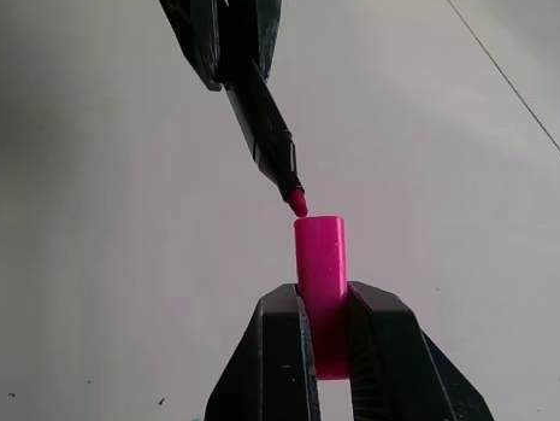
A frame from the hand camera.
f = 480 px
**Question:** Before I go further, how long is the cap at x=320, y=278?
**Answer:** 3.3 centimeters.

